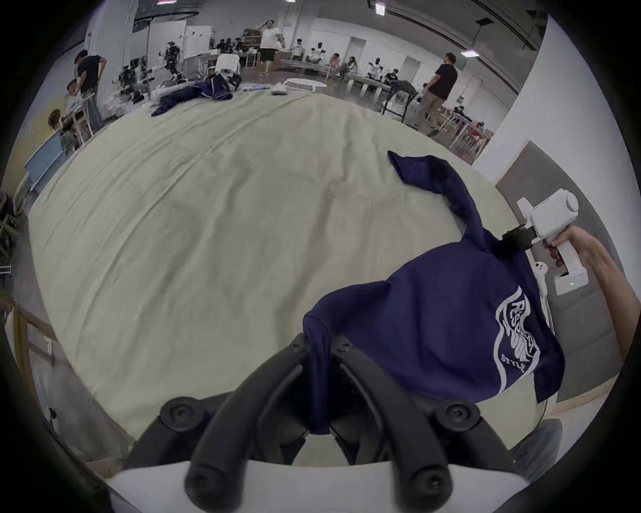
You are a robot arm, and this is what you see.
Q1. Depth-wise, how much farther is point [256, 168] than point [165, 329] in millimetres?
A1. 132 millimetres.

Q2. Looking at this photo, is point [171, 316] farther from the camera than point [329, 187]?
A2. No.

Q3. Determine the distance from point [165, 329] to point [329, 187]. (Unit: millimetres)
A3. 270 millimetres.

